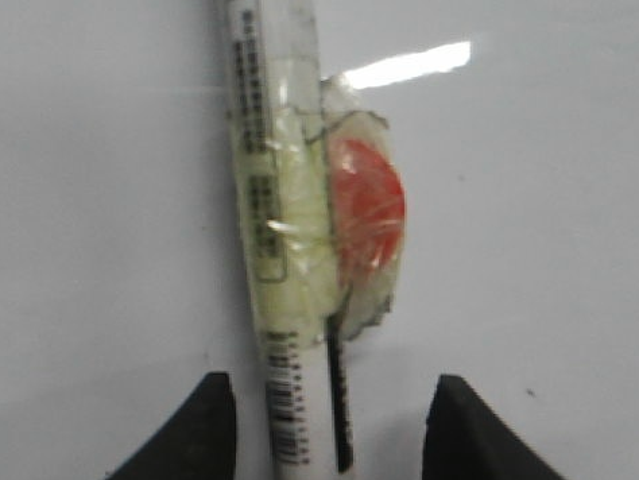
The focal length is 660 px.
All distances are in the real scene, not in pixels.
**Question:** If I drew a straight line from pixel column 82, row 45 to pixel column 335, row 464, how long would it be? Roughly is fine.
**Answer:** 86 mm

**Question:** depth of pixel column 610, row 437
Roughly is fine.
**Answer:** 148 mm

**Question:** Given 200 mm, is pixel column 82, row 45 nearer the camera than that?
**Answer:** yes

**Question:** Please report the distance between the lens and pixel column 335, row 464. Roughly is fine.
**Answer:** 116 mm

**Question:** What's the range from the camera to pixel column 619, row 109? Roughly is fine.
**Answer:** 135 mm

